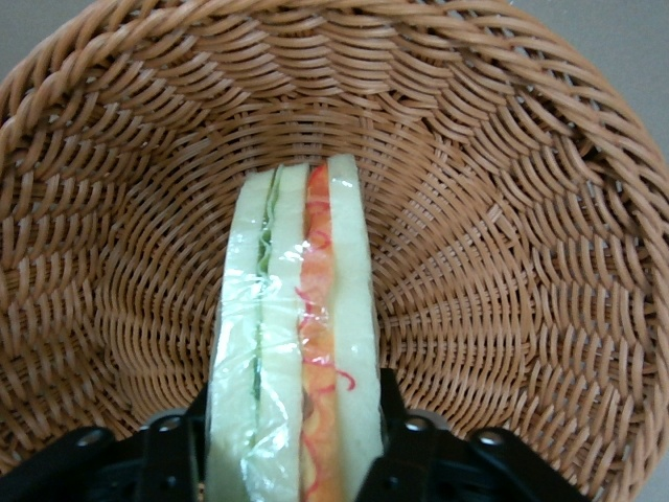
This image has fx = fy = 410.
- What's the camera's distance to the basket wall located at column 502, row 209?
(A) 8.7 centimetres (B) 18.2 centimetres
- B
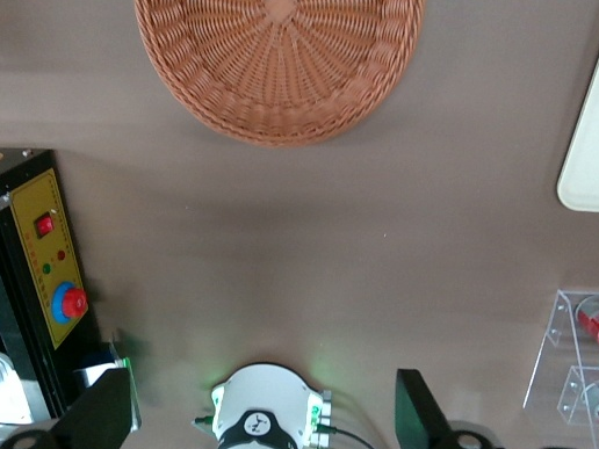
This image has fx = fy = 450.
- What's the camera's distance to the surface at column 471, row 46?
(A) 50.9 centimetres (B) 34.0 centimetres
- A
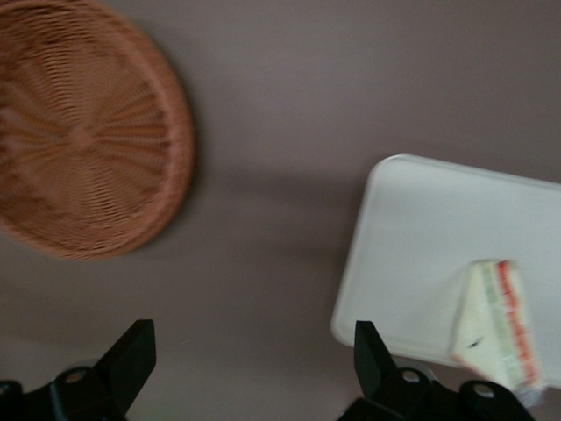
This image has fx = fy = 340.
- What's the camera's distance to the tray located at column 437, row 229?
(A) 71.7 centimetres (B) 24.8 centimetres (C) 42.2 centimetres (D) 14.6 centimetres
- C
